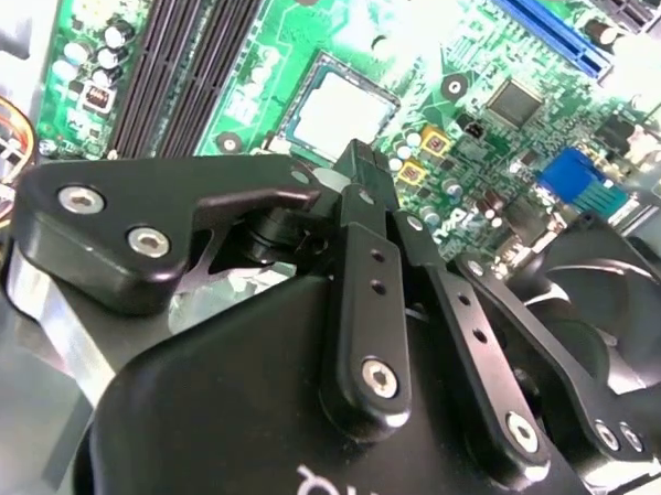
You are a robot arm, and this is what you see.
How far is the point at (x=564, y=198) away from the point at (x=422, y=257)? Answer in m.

I get 0.123 m.

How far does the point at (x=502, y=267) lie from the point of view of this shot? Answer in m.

About 0.254 m from the camera.

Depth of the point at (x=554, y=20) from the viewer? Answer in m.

About 0.168 m from the camera.

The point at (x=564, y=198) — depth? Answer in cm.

Approximately 20.4 cm.

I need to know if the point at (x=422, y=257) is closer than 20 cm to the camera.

yes

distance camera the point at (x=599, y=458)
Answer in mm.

It's roughly 88 mm from the lens.

